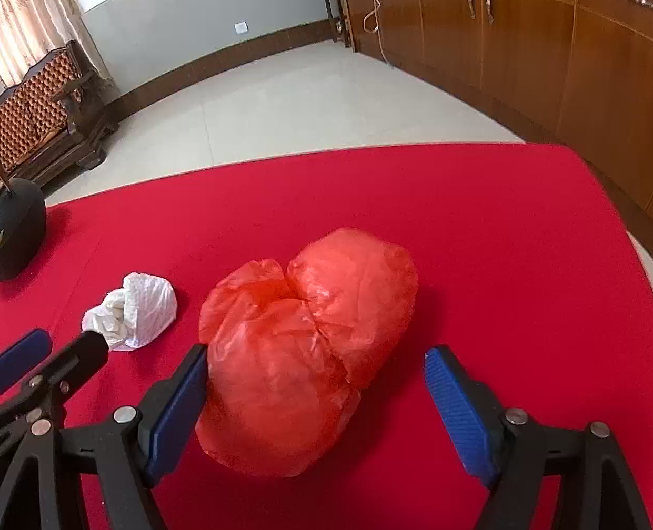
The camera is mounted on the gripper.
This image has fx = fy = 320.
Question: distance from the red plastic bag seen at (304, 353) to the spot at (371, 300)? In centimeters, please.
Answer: 2.9 centimeters

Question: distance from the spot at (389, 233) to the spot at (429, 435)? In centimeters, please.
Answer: 11.3 centimeters

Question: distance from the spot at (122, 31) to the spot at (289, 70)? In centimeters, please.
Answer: 131.1 centimeters

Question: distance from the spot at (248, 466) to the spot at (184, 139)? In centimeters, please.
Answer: 169.0 centimeters

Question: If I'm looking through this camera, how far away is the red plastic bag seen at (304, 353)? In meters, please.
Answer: 0.093 meters

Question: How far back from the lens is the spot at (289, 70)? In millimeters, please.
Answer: 1766 millimeters

